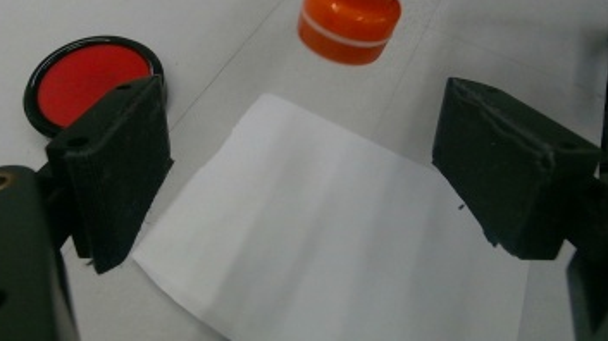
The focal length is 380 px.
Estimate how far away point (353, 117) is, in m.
0.203
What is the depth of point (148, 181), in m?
0.093
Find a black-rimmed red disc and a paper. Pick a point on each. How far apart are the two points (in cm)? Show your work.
Black-rimmed red disc: at (95, 62), depth ≈ 19.9 cm
Paper: at (314, 243), depth ≈ 16.4 cm
Gap in the image plane ≈ 14.2 cm
Depth gap = 19.9 - 16.4 = 3.5 cm
Straight-line distance = √(gap in the image plane² + depth gap²) = √(14.2² + 3.5²) = 14.6 cm
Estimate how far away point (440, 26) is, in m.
0.246
